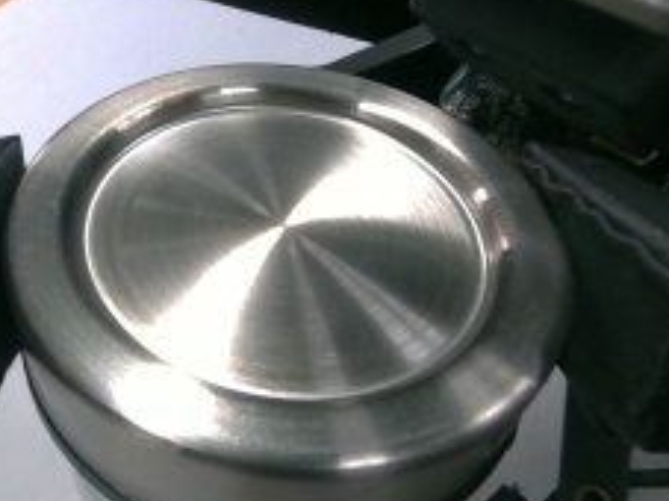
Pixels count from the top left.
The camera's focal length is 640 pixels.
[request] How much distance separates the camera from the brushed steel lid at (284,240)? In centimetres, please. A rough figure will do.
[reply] 9cm, roughly.
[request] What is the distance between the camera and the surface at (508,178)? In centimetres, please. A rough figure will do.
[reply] 10cm or so.
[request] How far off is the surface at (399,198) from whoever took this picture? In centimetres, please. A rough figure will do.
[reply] Looks like 10cm.
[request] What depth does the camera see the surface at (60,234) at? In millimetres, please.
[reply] Maybe 82mm.
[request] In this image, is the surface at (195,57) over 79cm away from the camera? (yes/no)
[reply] no
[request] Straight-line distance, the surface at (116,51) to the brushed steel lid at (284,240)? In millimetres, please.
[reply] About 409mm apart.
